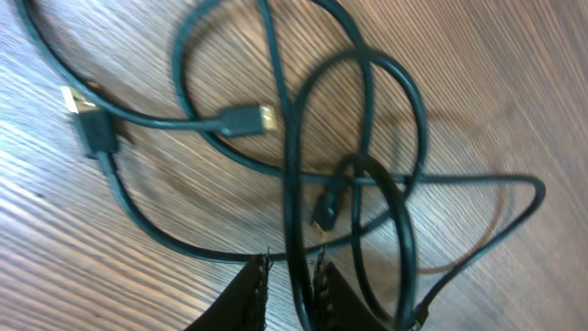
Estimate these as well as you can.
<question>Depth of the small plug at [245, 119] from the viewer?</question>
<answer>~14.5 centimetres</answer>
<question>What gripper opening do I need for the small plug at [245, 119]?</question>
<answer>~1.4 centimetres</answer>
